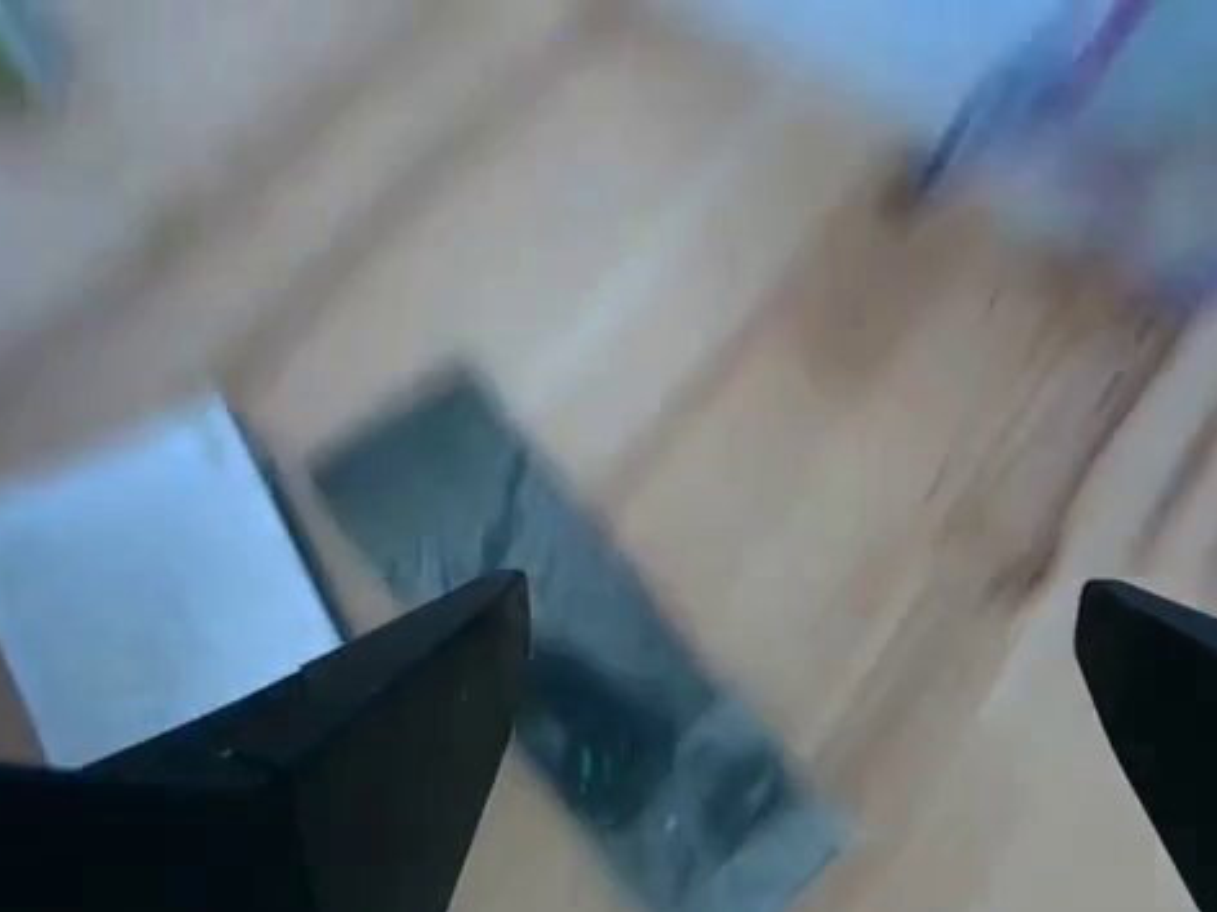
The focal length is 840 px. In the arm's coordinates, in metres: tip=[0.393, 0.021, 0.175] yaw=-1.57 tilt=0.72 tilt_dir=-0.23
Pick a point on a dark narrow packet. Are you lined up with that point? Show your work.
Dark narrow packet: at (576, 673)
Where the gripper would land if lowered vertically: (637, 713)
Error right in the picture ≈ -0.020 m
Error up in the picture ≈ 0.012 m
Picture right, in the arm's axes = (cos(yaw), sin(yaw)) = (cos(-1.57), sin(-1.57)) = (0.001, -1.000)
Picture up, in the arm's axes = (-sin(yaw), cos(yaw)) = (1.000, 0.001)
Move = error right × picture right + error up × picture up = -0.020 × (0.001, -1.000) + 0.012 × (1.000, 0.001) = (0.012, 0.020) m
Goal = tip + move = (0.393, 0.021) + (0.012, 0.020) = (0.405, 0.041) m
Distance to move = √(0.012² + 0.020²) = 0.023 m
Lined up (within 0.02 m)? 0.023 ≥ 0.02, so no
